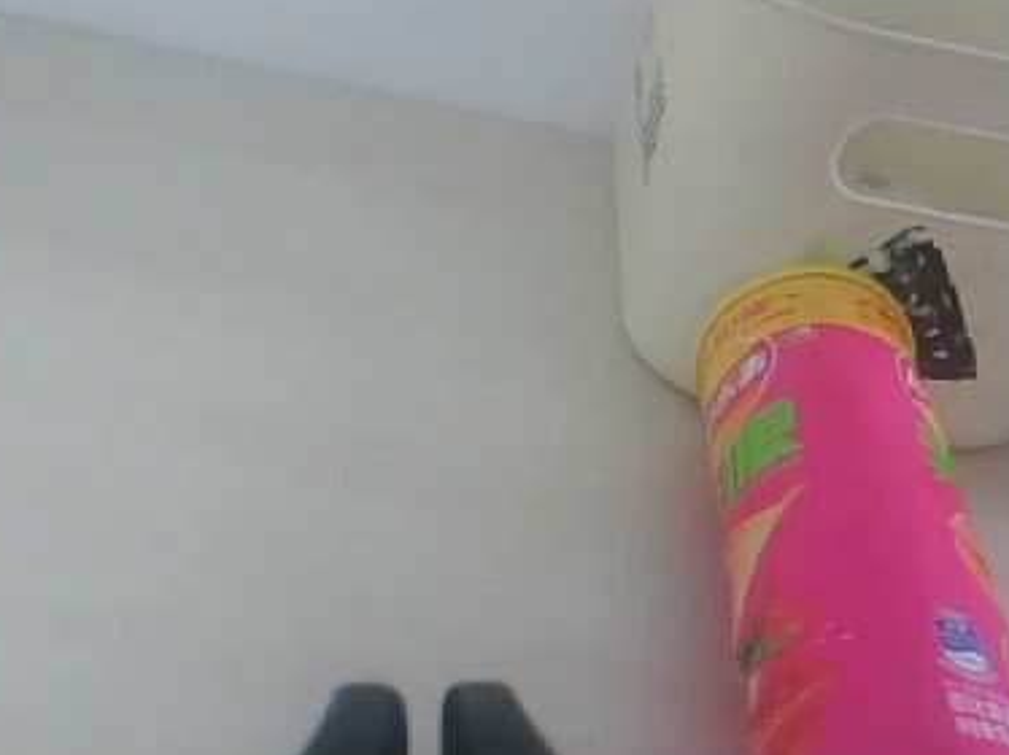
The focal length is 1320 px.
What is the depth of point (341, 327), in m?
0.484
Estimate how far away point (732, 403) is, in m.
0.403
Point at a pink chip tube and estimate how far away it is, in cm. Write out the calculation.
Location: (870, 616)
Endpoints: (740, 663), (993, 586)
Span in the image = sqrt((993 - 740)^2 + (663 - 586)^2) = 264 px
Actual span: about 6.2 cm
Depth = focal length * actual span / span in the image = 1320 * 6.2 / 264 = 31.0 cm
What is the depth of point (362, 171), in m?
0.585
